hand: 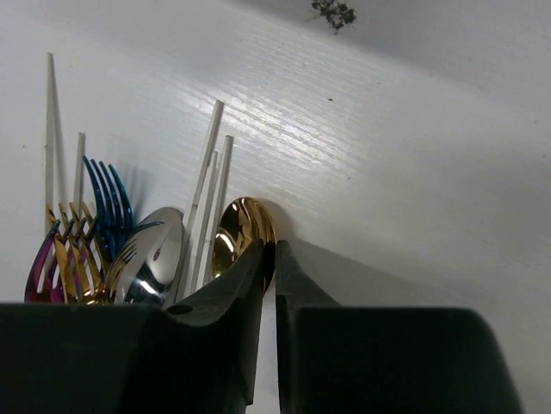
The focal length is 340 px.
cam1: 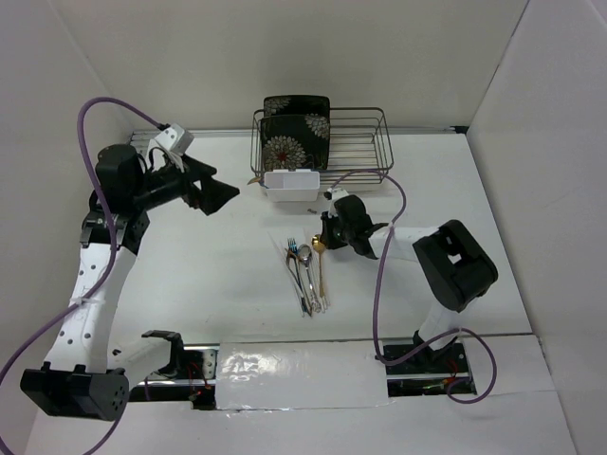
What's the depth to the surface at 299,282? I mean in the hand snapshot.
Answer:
9.4 cm
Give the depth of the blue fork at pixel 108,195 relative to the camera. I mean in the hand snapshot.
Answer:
17.0 cm
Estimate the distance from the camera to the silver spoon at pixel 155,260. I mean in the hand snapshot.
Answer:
17.1 cm
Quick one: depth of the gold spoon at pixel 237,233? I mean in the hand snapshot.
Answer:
15.4 cm
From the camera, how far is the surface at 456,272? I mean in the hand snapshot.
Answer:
13.9 cm
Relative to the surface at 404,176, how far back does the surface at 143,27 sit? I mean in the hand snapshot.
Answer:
2.4 cm
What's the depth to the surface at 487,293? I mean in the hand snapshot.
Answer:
13.6 cm
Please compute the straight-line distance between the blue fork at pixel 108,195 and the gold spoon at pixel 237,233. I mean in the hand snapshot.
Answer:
7.2 cm
